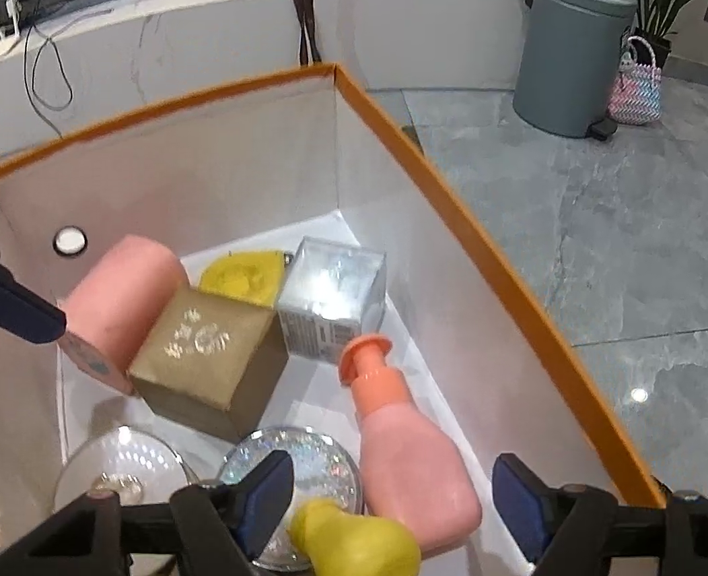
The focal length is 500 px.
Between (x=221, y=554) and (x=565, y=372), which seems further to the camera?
(x=565, y=372)

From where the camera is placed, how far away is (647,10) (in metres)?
1.138

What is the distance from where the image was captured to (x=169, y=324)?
24.0 centimetres

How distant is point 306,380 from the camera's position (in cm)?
26.6

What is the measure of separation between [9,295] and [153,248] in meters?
0.115

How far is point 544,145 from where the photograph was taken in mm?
1131

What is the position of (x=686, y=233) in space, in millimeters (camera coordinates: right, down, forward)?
(729, -141, 939)

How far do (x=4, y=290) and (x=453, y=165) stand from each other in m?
1.013

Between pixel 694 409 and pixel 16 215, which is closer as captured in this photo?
pixel 16 215

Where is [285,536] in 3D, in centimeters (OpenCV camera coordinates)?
(-3.2, 10.7, 20.0)

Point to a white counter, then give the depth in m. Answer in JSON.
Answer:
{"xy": [201, 45], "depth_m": 1.127}

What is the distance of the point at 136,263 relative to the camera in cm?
25.7

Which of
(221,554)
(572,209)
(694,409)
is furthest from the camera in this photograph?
(572,209)

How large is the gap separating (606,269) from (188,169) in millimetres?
819

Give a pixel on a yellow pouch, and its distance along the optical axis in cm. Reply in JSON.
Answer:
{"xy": [241, 277], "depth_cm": 28.8}

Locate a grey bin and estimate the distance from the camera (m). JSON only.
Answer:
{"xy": [571, 58], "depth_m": 1.009}

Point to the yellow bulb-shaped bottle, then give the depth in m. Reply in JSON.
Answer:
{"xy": [359, 547], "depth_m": 0.153}

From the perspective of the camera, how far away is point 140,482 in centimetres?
20.5

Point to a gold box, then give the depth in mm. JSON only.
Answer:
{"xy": [208, 355], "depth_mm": 228}

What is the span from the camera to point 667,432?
25.71 inches

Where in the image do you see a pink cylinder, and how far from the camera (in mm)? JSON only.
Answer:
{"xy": [124, 294], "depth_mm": 246}

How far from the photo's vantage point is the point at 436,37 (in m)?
1.177

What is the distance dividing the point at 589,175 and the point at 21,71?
1.476m
